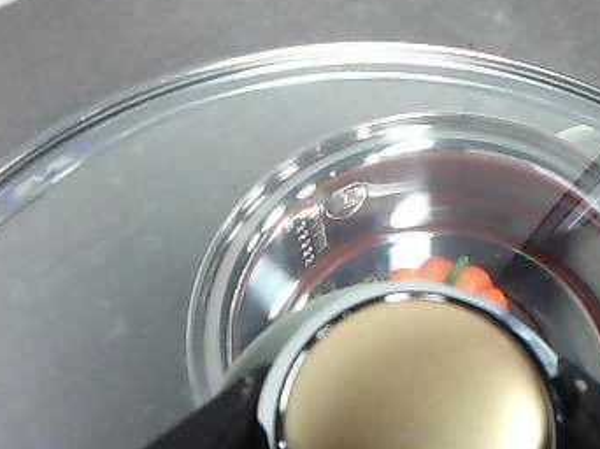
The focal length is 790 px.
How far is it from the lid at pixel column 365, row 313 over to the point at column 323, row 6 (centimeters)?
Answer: 63.1
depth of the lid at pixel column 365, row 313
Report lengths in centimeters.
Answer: 11.7
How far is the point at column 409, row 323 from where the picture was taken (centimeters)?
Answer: 11.5
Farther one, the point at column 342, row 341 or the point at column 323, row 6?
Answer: point at column 323, row 6
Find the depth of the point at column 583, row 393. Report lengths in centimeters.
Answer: 11.2
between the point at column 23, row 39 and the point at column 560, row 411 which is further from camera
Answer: point at column 23, row 39
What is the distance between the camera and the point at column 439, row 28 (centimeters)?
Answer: 67.5
